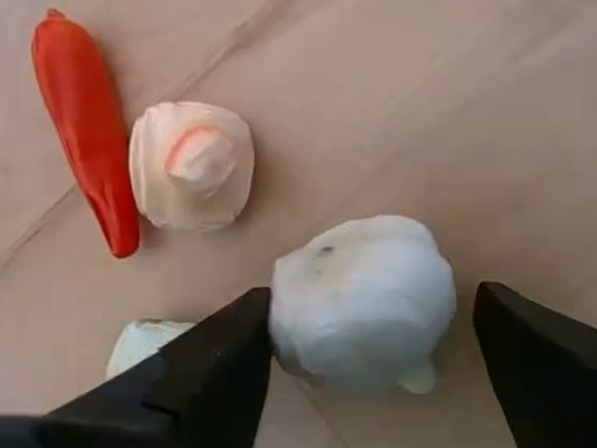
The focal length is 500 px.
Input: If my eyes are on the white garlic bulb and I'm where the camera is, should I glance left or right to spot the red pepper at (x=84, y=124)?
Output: Left.
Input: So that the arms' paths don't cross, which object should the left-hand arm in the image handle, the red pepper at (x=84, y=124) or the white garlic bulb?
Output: The red pepper.
